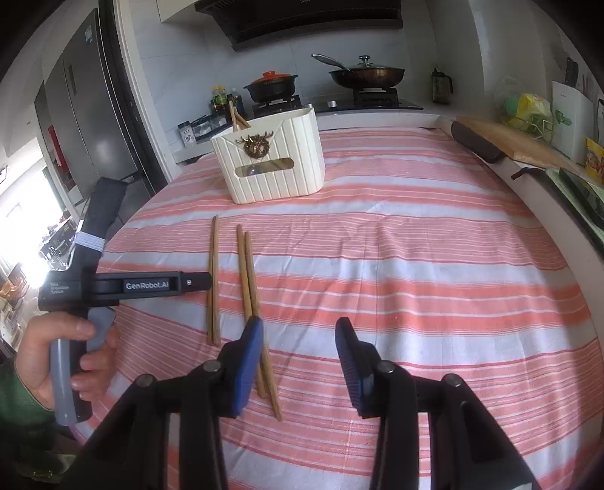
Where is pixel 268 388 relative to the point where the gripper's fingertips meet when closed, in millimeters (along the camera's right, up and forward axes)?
(-23, -59, 25)

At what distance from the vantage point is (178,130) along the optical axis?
32.51 inches

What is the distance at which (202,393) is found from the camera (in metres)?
0.061

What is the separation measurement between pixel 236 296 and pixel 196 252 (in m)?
0.120

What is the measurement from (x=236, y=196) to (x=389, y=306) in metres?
0.302

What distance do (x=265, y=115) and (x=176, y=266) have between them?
856 mm

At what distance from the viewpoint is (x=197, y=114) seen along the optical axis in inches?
36.49

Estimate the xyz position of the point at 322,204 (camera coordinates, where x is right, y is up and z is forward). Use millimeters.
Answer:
(35, 81, 325)

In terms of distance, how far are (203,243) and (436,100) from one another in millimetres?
1230

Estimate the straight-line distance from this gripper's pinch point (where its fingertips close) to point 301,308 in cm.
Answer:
7.5

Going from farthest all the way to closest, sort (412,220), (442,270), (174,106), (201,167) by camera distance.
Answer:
(174,106) → (201,167) → (412,220) → (442,270)

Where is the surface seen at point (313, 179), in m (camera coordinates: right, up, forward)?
(0.023, 0.125, 0.341)

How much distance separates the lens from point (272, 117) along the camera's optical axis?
0.378 m

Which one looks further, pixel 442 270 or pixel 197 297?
pixel 197 297

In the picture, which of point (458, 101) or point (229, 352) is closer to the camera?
point (229, 352)

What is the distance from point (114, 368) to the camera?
17.8cm

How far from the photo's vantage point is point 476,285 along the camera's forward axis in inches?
6.78

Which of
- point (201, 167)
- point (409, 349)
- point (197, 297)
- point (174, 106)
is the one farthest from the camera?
point (174, 106)

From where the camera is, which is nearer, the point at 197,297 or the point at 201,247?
the point at 197,297

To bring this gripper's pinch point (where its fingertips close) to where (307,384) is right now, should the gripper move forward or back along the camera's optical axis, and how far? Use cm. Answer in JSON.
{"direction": "forward", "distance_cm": 2.3}

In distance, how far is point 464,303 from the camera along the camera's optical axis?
0.164 meters

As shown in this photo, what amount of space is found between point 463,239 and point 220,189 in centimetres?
44.0

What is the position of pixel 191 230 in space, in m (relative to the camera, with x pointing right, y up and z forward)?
(-0.178, 0.050, 0.357)

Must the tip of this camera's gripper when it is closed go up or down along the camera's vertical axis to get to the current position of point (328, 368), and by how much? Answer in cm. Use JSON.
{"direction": "down", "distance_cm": 4.4}

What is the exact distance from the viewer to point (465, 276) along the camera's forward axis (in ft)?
0.599

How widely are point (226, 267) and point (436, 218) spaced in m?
0.268

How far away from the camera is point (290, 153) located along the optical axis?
309 millimetres
